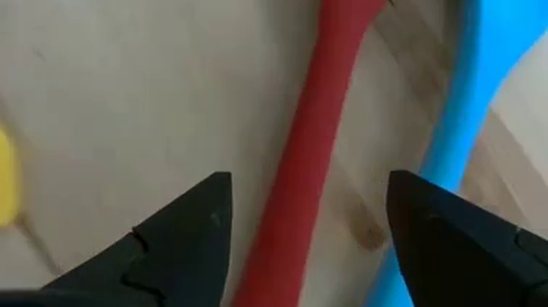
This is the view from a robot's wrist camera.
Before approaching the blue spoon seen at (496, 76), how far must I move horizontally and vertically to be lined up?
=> I'd say 5.7cm right and 1.7cm up.
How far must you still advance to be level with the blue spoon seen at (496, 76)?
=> Looks like 4.5cm.
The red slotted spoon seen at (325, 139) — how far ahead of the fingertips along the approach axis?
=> 3.5cm from the fingertips.
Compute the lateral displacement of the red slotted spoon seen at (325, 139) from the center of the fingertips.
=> That's 0.4cm right.
